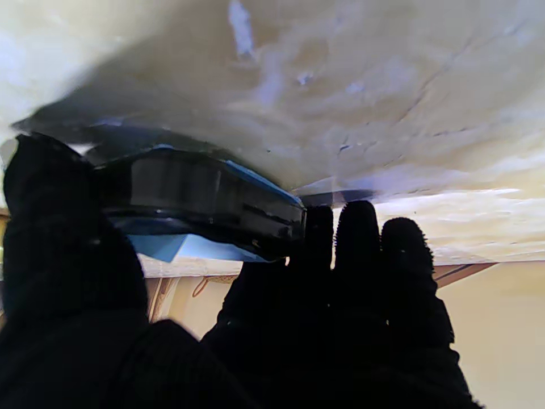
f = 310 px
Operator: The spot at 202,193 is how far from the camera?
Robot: 0.084 meters
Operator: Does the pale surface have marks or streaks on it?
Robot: Yes, it has streaks and dark crack-like marks.
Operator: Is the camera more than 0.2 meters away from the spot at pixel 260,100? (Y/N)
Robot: N
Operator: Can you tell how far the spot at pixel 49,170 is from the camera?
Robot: 0.074 meters
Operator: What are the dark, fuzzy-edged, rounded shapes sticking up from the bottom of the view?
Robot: They look like the black fingers of the gripper or glove taking the picture.
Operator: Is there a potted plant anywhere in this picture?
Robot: No, there is no potted plant in view.
